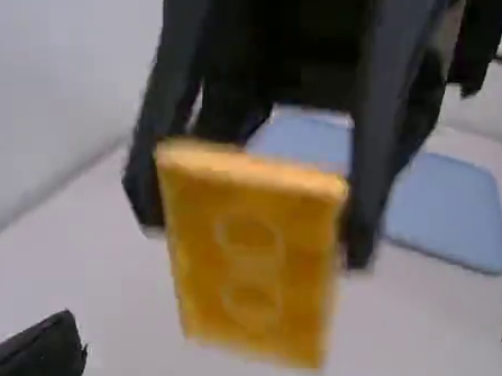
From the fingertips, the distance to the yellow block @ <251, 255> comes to 2.8 centimeters.
